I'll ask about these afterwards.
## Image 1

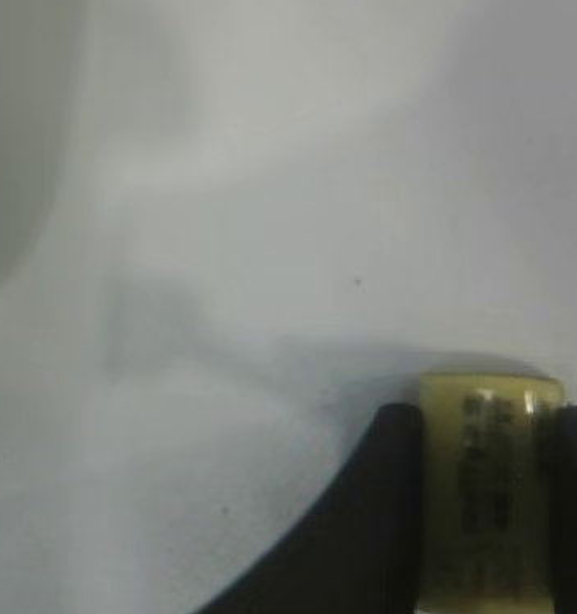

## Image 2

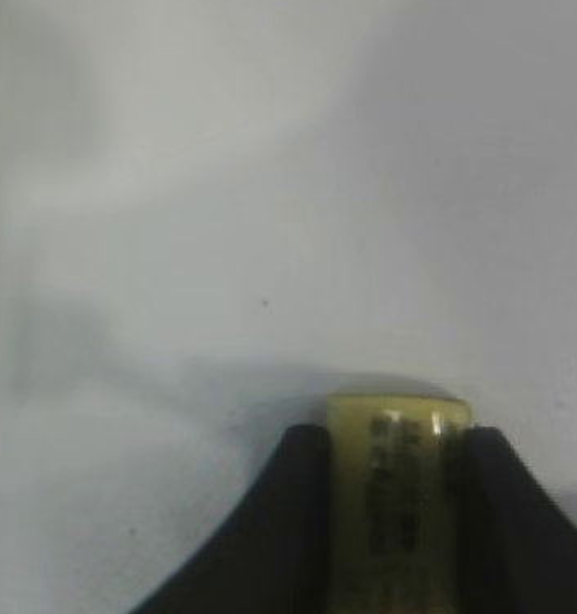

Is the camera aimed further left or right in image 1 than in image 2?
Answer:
left
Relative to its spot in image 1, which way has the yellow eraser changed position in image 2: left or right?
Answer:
left
